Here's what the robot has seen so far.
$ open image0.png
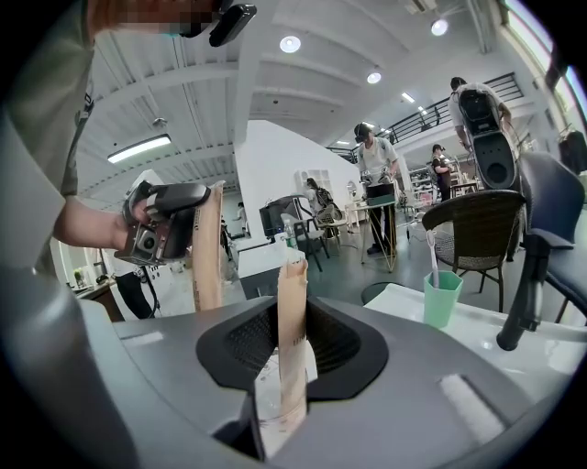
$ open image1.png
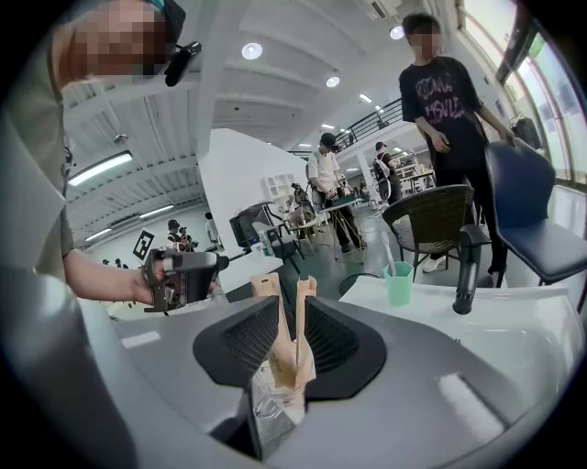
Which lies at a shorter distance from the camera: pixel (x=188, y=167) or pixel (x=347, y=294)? Pixel (x=347, y=294).
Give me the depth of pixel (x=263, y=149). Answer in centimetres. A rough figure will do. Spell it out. Three hundred thirty-two centimetres.
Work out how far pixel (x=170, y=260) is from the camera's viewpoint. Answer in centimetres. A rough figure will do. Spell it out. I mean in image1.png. Nineteen centimetres.
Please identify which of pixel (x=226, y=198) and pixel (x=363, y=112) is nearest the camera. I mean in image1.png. Pixel (x=226, y=198).
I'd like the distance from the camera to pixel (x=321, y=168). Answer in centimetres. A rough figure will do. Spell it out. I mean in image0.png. Three hundred fifty-one centimetres.
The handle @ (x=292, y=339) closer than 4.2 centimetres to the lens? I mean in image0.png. Nope.
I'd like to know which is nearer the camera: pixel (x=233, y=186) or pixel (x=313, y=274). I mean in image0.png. Pixel (x=313, y=274).
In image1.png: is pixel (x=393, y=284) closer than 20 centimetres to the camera Nope.
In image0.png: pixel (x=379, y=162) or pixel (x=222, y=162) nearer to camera Pixel (x=379, y=162).
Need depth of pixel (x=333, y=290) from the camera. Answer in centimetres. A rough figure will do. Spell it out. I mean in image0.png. One hundred sixteen centimetres.
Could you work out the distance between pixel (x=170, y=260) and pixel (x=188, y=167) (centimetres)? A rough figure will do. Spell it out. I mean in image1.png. Three hundred fourteen centimetres.
